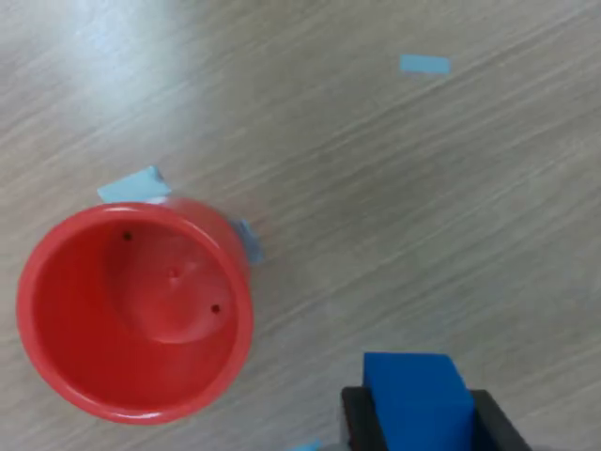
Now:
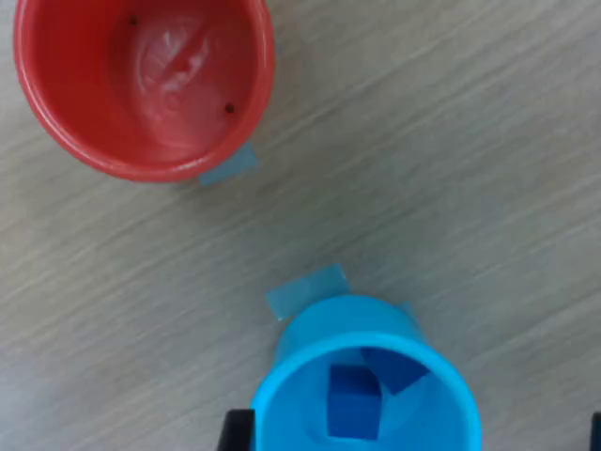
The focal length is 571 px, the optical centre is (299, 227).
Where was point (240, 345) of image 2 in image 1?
out of view
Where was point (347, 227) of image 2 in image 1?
[326, 408]
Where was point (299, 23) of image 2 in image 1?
[281, 233]
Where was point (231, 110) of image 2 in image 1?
[217, 310]
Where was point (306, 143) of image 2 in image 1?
[288, 334]
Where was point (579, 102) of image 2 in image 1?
[539, 303]
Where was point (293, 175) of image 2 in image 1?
[276, 362]
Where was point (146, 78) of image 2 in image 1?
[140, 283]
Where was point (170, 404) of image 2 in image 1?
out of view
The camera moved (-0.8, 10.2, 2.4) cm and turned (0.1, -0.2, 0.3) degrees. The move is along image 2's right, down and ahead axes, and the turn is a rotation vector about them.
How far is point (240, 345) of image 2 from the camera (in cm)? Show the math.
In image 1: out of view, so can't triangulate
Estimated depth ≈ 31.5 cm
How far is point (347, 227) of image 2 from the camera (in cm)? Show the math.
In image 1: (326, 408)
Lens distortion: small
Corrected for the turn = (326, 408) rotated by (-0.1, 0.2, -0.3) degrees = (329, 409)
Parallax in y = 409 − 227 = 182 px
Pixels from centre = 409 − 227 = 182 px
Depth = (focal length × move down − pixels from centre × move ahead) ÷ parallax = (571 × 10.2 − 182 × 2.4) ÷ 182 = (5824.2 − 436.8) ÷ 182 = 5387.4 ÷ 182 = 29.6 cm
